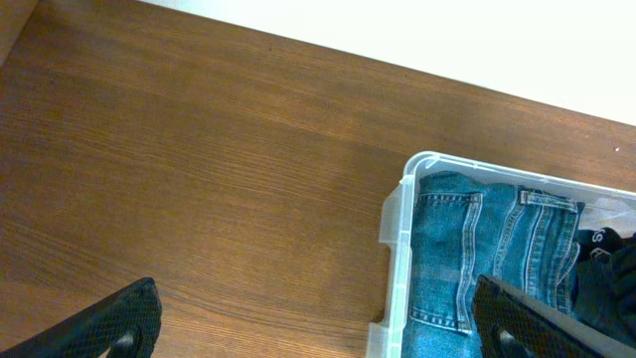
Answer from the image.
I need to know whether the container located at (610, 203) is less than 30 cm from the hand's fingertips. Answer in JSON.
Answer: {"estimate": false}
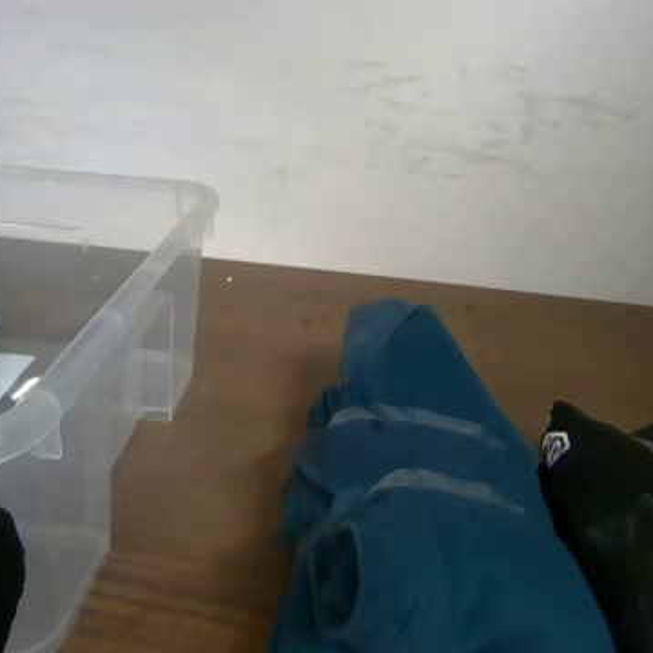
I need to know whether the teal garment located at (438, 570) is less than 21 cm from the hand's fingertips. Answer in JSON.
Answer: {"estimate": true}
